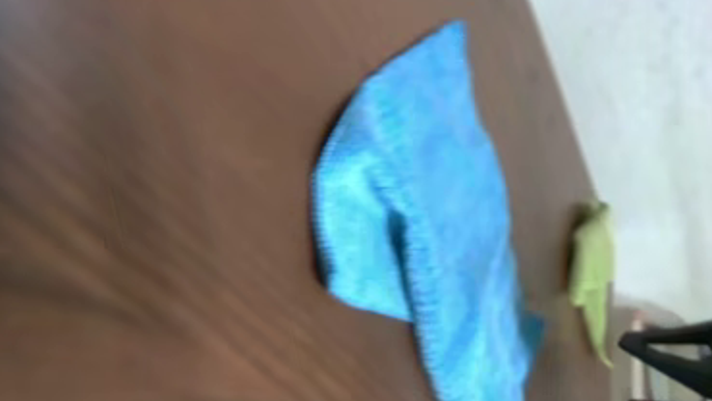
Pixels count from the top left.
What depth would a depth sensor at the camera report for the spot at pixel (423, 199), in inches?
about 15.8 inches

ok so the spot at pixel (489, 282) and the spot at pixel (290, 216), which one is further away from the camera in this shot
the spot at pixel (489, 282)

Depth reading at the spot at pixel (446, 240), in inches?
about 16.9 inches

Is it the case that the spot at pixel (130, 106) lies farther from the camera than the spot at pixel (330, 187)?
no

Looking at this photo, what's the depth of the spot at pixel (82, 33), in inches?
about 7.8 inches

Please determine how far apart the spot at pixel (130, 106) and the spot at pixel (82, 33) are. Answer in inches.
about 1.1 inches

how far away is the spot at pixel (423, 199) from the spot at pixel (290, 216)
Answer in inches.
about 5.5 inches

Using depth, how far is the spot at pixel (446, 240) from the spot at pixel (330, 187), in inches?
about 5.7 inches

